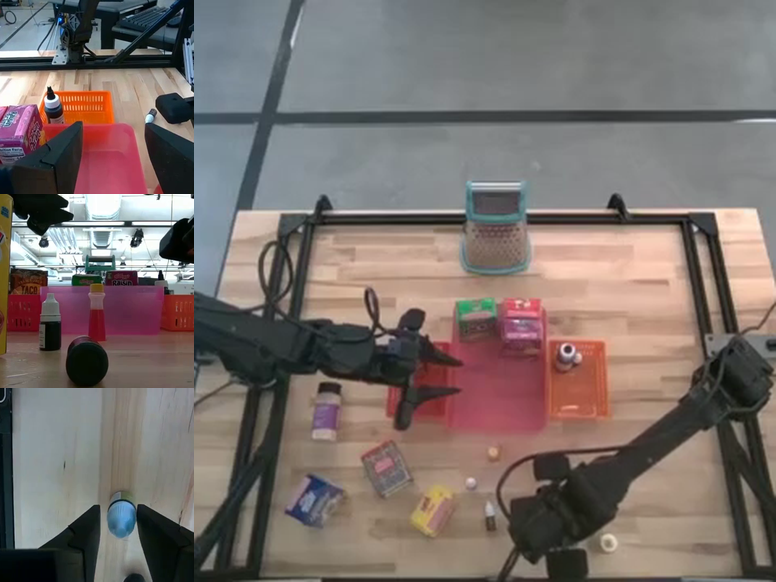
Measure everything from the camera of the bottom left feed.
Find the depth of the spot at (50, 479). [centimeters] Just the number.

13.9

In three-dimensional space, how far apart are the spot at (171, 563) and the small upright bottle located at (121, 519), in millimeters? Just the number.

38

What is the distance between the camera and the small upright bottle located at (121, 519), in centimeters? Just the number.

9.7

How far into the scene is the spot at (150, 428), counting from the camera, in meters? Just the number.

0.119

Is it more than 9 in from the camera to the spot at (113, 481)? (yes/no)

no

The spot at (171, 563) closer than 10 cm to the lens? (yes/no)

yes

